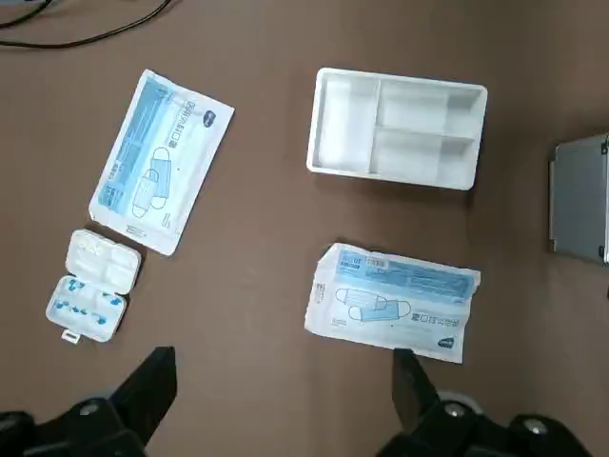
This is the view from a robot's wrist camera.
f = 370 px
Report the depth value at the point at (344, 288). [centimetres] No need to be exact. 55 centimetres
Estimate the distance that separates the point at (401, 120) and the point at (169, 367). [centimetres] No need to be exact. 50 centimetres
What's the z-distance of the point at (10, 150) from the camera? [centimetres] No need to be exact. 57 centimetres
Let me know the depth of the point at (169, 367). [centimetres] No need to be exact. 14 centimetres
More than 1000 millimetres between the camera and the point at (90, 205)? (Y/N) N
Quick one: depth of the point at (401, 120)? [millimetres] 540 millimetres
